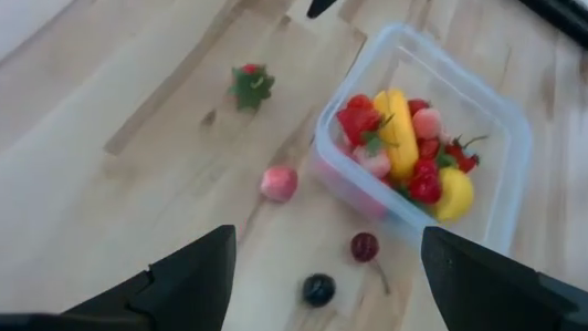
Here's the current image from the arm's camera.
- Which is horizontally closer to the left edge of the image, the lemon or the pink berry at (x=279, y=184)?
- the pink berry
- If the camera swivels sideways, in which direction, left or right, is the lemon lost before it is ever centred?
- left
